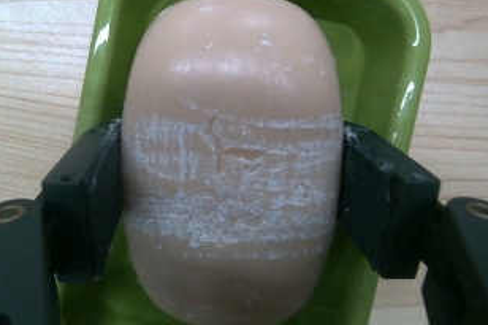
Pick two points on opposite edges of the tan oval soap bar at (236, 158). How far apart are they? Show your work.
True size ≈ 5.0 cm
Edges: (122, 158), (339, 158)
Size in the image = 339 - 122 = 217 px
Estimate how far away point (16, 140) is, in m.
0.130
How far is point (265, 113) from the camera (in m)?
0.071
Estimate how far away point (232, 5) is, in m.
0.074
